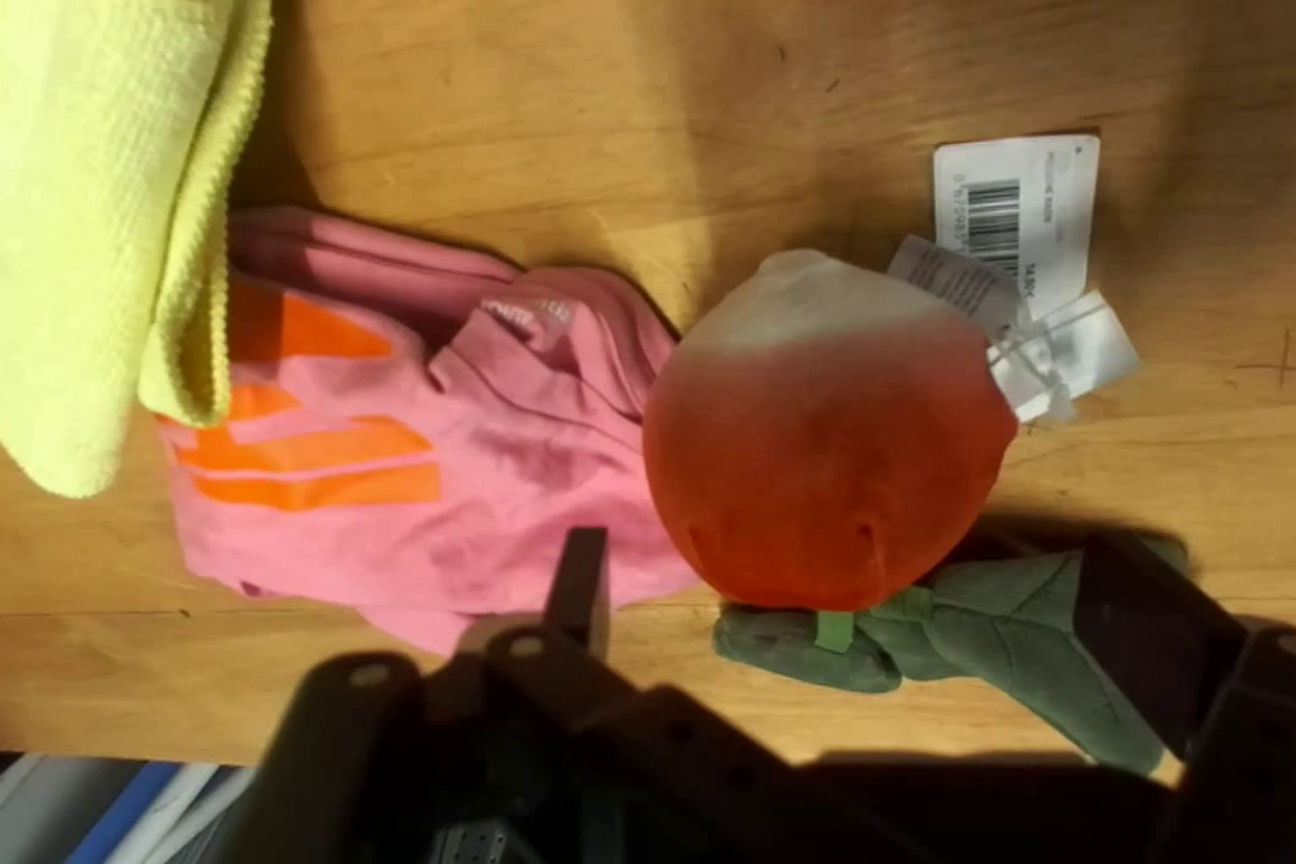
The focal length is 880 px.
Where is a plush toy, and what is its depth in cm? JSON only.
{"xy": [829, 418], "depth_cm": 16.6}
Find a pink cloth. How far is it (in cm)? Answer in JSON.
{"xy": [510, 376], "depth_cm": 20.7}
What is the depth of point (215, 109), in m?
0.192
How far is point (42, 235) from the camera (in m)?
0.202
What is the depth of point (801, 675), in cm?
27.9
